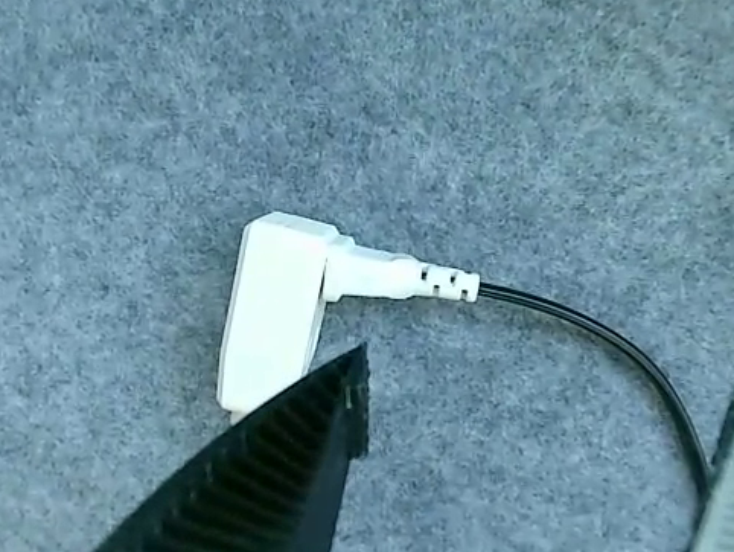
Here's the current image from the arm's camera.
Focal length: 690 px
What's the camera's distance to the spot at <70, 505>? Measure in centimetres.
Roughly 21.3 centimetres.

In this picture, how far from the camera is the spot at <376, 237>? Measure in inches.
7.2 inches, roughly.

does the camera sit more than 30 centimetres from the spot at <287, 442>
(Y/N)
N.

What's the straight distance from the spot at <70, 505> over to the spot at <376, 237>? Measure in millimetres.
The distance is about 125 millimetres.

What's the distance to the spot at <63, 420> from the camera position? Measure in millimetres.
I'd estimate 209 millimetres.

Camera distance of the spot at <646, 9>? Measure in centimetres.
The camera is 16.3 centimetres from the spot at <646, 9>.

